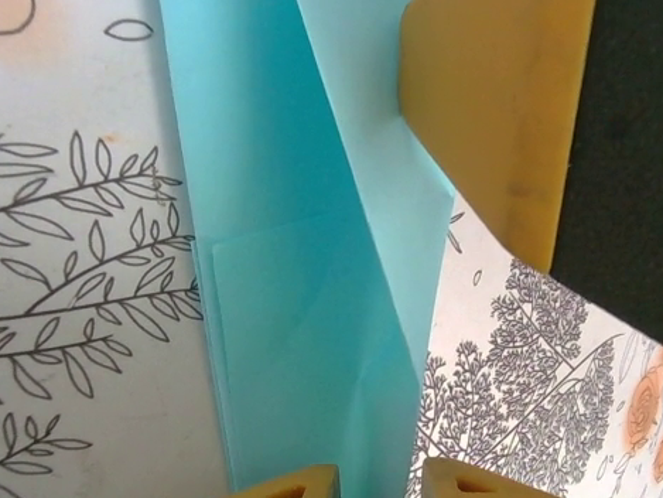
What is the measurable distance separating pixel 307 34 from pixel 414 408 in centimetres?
7.5

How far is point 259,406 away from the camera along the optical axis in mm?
92

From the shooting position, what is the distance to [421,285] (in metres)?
0.114

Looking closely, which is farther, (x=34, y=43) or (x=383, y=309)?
(x=383, y=309)

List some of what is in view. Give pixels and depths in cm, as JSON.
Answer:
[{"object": "light-blue paper", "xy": [291, 294], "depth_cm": 9.4}]

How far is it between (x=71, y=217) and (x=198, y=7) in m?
0.034

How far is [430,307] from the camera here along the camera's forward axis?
0.117 meters

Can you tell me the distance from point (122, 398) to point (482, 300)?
8.2 cm

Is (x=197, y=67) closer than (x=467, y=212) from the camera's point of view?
Yes

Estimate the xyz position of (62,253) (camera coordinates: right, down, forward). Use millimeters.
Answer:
(-34, 1, 73)

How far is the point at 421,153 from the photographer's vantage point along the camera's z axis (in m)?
0.110

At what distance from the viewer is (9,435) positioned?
2.77 inches

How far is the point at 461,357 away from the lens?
0.125 m

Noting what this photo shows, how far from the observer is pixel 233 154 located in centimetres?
8.6

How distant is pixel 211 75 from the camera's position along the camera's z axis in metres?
0.083

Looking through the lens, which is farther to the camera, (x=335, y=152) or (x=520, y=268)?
(x=520, y=268)

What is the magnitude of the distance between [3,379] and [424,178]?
3.08 inches

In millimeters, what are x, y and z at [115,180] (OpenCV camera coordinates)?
(-28, -9, 76)
